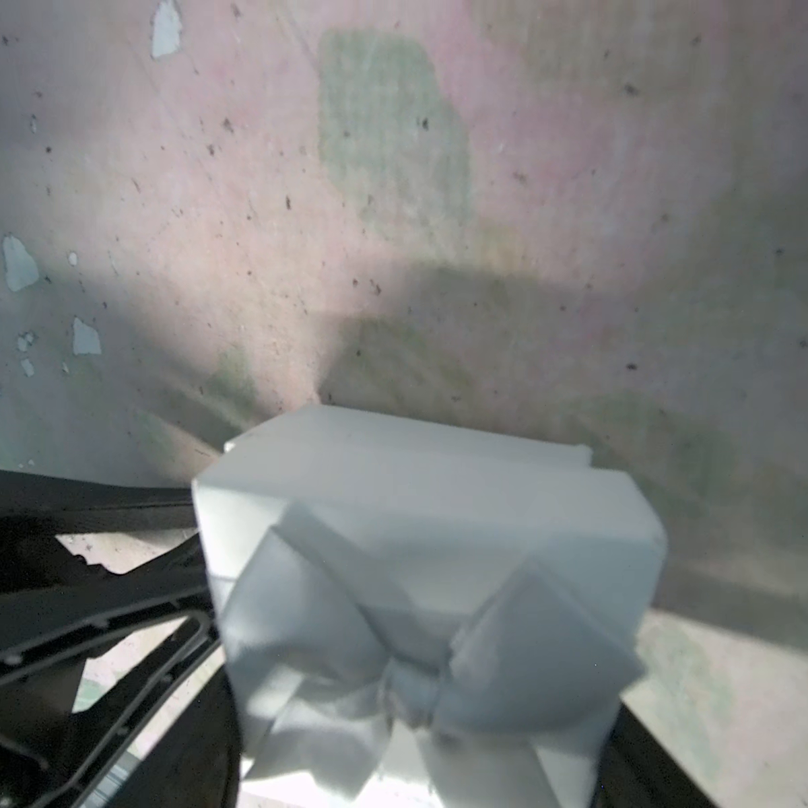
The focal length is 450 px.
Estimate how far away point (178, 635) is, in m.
0.115
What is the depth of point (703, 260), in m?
0.081
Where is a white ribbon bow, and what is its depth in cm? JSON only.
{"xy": [559, 649], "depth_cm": 6.2}
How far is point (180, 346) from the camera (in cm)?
14.0
